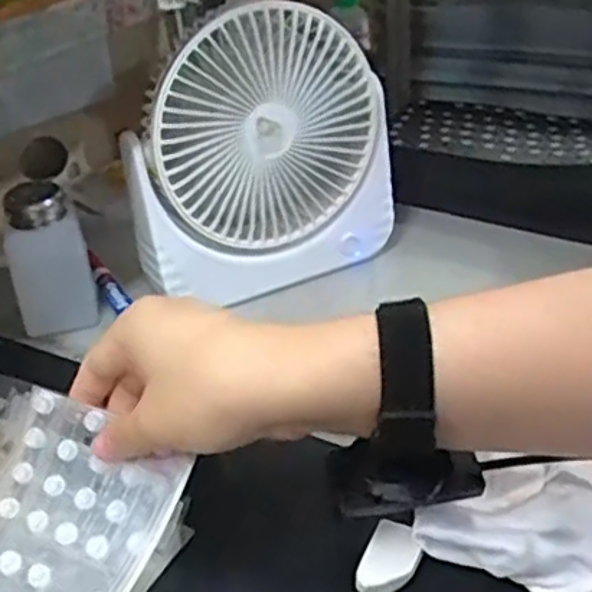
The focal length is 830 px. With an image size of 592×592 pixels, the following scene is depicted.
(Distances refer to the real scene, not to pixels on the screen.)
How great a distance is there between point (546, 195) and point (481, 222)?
0.063 meters

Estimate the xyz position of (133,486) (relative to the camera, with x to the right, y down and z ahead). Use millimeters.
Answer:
(-82, 96, 412)

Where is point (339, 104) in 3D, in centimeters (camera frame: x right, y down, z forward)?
(3.1, -13.8, 59.9)

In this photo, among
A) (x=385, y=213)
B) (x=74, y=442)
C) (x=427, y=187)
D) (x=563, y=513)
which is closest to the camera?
(x=563, y=513)

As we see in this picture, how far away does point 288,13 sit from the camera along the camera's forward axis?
21.28 inches

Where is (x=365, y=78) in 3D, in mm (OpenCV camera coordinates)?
(49, -154, 593)

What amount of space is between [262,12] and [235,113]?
6.6 centimetres

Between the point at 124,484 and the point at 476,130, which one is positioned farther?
the point at 476,130

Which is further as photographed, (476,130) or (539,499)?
(476,130)

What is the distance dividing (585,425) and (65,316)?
0.386 metres

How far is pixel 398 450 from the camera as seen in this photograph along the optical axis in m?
0.360

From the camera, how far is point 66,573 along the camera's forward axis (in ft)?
1.287

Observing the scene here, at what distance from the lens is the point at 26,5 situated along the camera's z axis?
39.5 cm

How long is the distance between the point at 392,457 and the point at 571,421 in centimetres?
7.6

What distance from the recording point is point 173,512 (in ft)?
1.323

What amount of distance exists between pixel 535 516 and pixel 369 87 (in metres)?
0.334

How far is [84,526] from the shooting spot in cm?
40.8

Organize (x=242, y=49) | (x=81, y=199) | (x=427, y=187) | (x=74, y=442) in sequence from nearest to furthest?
1. (x=74, y=442)
2. (x=242, y=49)
3. (x=427, y=187)
4. (x=81, y=199)

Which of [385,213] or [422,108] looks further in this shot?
[422,108]

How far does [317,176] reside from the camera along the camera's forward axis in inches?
23.78

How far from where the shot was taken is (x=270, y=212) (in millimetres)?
602

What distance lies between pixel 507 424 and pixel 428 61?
59.2cm

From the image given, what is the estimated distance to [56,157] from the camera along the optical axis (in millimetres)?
584
